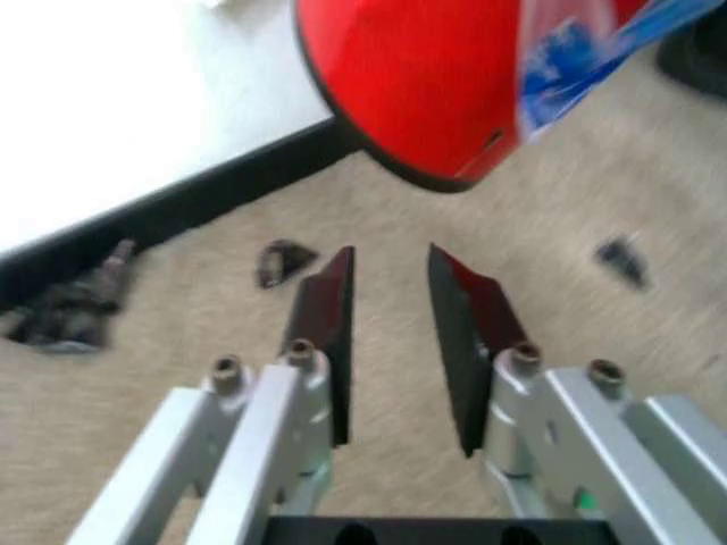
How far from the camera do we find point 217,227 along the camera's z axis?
1.488 feet

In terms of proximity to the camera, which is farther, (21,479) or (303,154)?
(303,154)

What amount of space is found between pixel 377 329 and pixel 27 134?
347 millimetres

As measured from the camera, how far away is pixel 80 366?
1.176 ft

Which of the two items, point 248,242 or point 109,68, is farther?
point 248,242

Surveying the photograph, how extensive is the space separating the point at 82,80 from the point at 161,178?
100mm

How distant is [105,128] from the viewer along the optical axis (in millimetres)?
355

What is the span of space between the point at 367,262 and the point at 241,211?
17.3 cm

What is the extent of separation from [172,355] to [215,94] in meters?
0.212

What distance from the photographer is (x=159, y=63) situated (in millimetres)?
353

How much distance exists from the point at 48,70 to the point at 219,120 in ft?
0.487

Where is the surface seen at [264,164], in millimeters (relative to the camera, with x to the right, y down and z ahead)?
(-123, -105, 464)

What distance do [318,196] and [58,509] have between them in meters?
0.348

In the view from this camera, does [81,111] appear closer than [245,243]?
Yes

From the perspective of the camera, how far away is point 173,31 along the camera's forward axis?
34.7cm

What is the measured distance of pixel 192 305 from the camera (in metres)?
0.394

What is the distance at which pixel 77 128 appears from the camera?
1.125 ft

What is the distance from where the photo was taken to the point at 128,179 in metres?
0.391

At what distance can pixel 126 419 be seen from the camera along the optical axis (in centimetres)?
33.1

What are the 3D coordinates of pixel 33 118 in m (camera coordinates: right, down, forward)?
(-0.290, -0.104, 0.322)

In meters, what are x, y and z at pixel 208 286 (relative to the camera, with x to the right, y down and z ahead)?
(-0.170, 0.010, 0.407)
